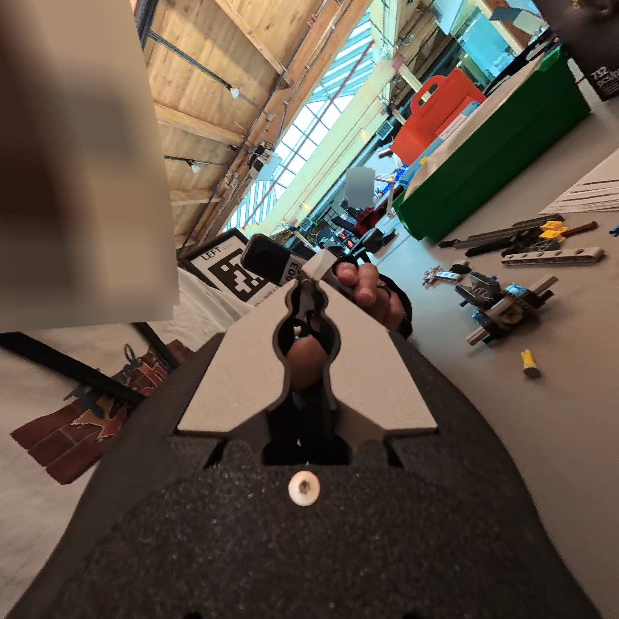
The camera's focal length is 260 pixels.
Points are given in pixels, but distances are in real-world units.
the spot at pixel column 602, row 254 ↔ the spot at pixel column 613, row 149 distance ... 19.1cm
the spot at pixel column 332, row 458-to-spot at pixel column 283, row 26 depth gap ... 342.5cm
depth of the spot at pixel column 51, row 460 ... 17.4cm
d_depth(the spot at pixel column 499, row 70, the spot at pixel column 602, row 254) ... 412.9cm
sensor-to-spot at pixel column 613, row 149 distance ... 27.2cm
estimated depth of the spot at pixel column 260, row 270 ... 30.2cm
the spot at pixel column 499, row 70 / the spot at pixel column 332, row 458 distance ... 658.5cm
